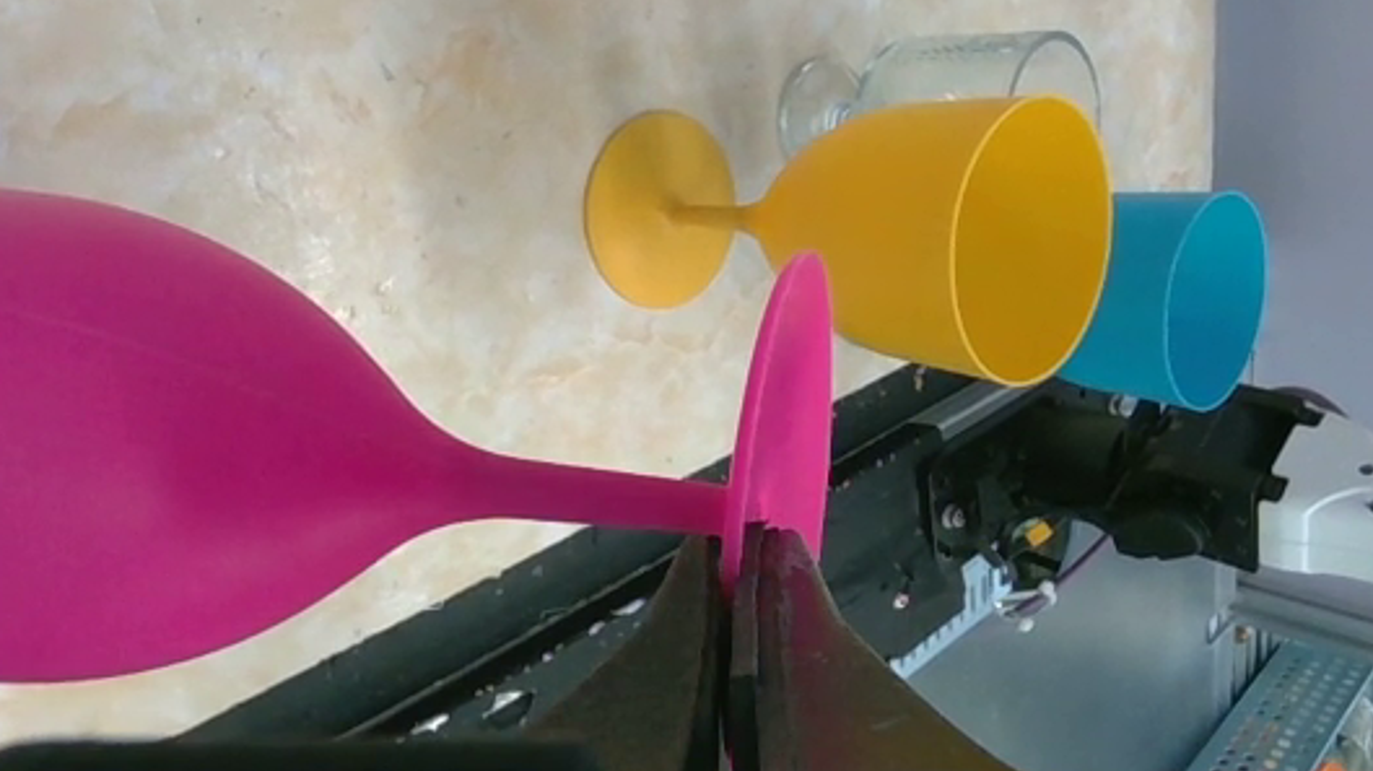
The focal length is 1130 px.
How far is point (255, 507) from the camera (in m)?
0.149
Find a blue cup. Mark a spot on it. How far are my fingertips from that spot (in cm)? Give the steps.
Where the fingertips would meet: at (747, 556), depth ~ 14.9 cm
Blue cup: at (1200, 343), depth ~ 44.0 cm
Ahead = object depth - fingertip depth = 44.0 - 14.9 = 29.1 cm
Right of the fingertips ~ 17.8 cm
Down from the fingertips ~ -4.5 cm
Total distance = sqrt(ahead**2 + right**2 + down**2) = sqrt(29.1**2 + 17.8**2 + (-4.5)**2) = 34.4 cm
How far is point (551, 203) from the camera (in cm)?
39.9
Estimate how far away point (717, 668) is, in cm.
10.0
